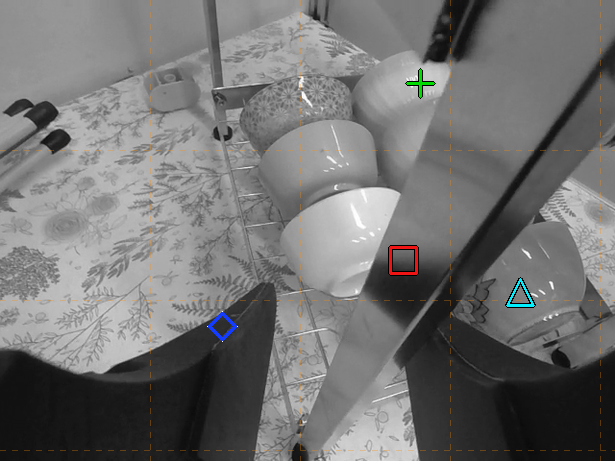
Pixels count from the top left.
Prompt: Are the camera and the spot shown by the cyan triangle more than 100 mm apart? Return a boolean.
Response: True

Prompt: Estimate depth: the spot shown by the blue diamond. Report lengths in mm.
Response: 102 mm.

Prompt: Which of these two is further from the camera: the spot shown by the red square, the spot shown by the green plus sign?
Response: The spot shown by the green plus sign.

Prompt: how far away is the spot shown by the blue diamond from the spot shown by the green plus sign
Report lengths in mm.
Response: 357 mm.

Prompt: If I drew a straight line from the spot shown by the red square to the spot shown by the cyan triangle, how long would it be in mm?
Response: 247 mm.

